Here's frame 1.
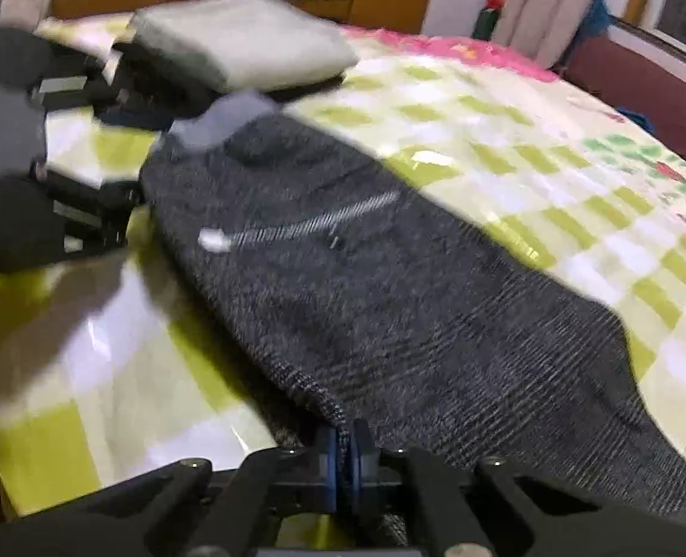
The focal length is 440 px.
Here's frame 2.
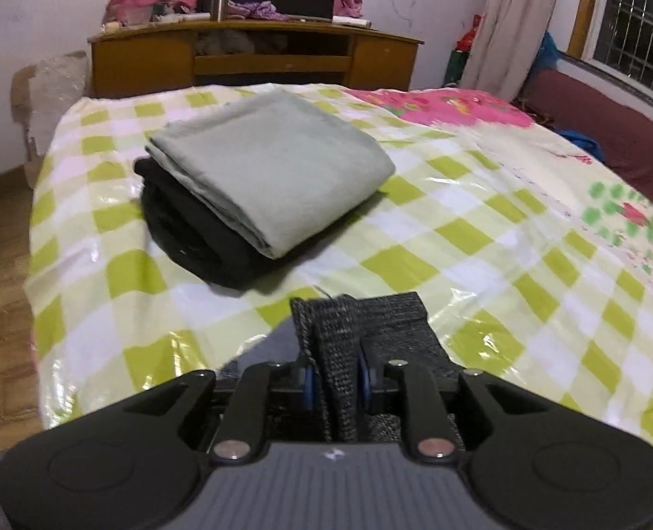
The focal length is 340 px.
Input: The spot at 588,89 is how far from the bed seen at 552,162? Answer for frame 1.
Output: 185.5 cm
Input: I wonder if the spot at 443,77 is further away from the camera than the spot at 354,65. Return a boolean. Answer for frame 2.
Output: true
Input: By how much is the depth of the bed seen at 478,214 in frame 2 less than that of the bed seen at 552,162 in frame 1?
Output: 7.8 cm
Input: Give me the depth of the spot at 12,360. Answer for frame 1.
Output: 15.2 cm
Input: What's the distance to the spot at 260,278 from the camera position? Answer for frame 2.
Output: 28.3 cm
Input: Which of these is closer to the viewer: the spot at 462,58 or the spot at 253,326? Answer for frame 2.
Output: the spot at 253,326
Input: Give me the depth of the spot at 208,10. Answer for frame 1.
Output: 42.7 cm
